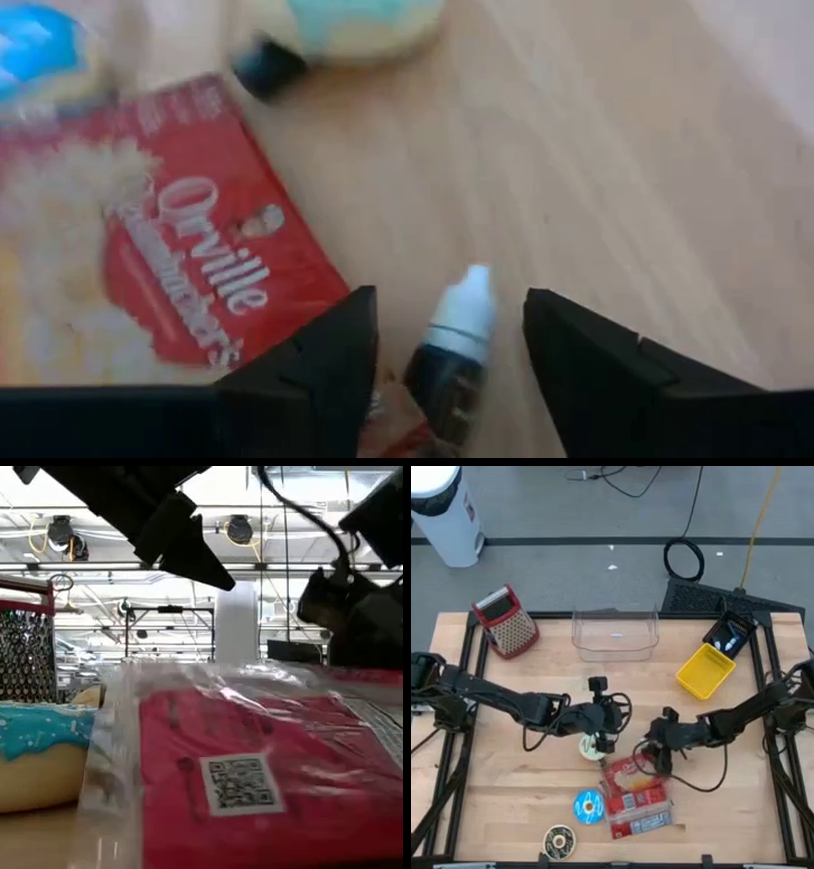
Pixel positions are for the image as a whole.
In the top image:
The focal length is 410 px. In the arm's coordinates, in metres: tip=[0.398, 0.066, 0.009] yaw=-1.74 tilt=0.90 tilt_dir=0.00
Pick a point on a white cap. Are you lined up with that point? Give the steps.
White cap: at (453, 333)
Where the gripper would land if lowered vertically: (450, 305)
Offset right in the picture ≈ 0.001 m
Offset up in the picture ≈ -0.009 m
Picture right, in the arm's axes = (cos(yaw), sin(yaw)) = (cos(-1.74), sin(-1.74)) = (-0.168, -0.986)
Picture up, in the arm's axes = (-sin(yaw), cos(yaw)) = (0.986, -0.168)
Move = offset right × picture right + offset up × picture up = 0.001 × (-0.168, -0.986) + (-0.009) × (0.986, -0.168) = (-0.009, 0.001) m
New position = tip + move = (0.398, 0.066) + (-0.009, 0.001) = (0.389, 0.067) m
Distance to move = √((-0.009)² + 0.001²) = 0.009 m
Lined up (within 0.02 m)? 0.009 < 0.02, so yes
